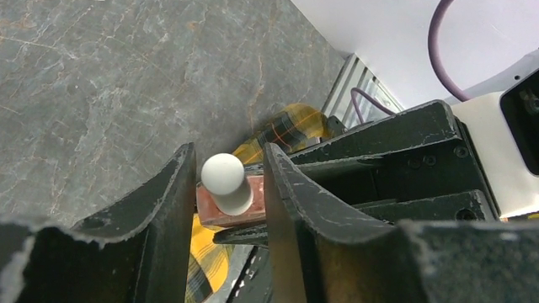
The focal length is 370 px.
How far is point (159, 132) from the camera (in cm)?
46.4
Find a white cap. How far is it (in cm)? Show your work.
Pixel: (225, 183)
Edge pixels: (211, 194), (243, 174)
Span in the image = √((243 - 211)² + (194 - 174)²) = 38 px
True span ≈ 1.4 cm
Depth = focal length · true span / span in the image = 370 · 1.4 / 38 = 13.6 cm
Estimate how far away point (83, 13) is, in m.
0.467
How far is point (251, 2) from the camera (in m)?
0.674
